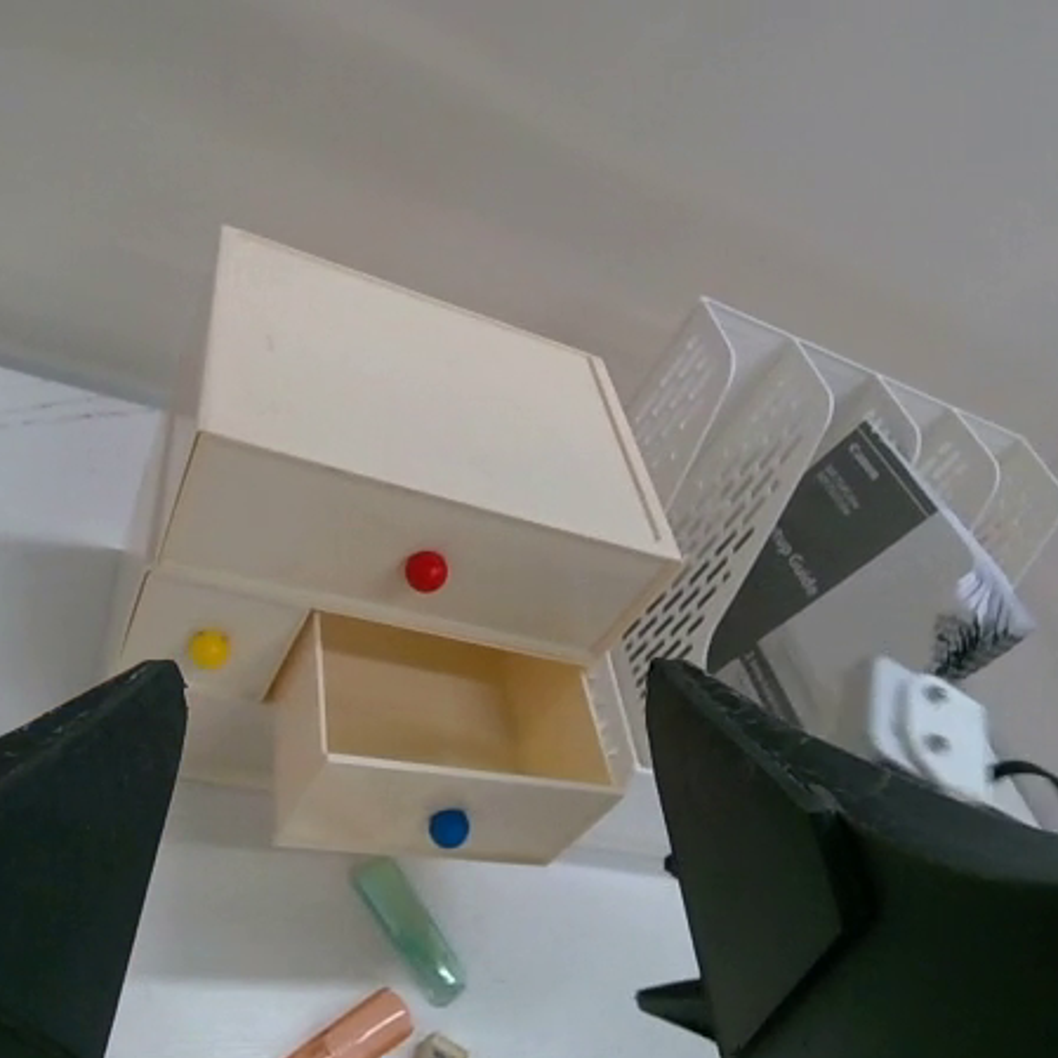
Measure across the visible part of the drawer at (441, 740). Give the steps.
Real size ~ 16.2 cm
Opposite edges: (274, 727), (605, 754)
Apparent size = sqrt((605 - 274)**2 + (754 - 727)**2) = 332 px
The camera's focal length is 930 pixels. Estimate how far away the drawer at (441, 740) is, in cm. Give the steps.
Distance = focal length * real size / apparent size = 930 * 16.2 / 332 = 45.4 cm
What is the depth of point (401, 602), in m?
0.430
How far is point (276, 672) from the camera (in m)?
0.457
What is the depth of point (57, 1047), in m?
0.101
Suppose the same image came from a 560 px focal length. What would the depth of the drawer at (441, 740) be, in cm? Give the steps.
Distance = focal length * real size / apparent size = 560 * 16.2 / 332 = 27.3 cm
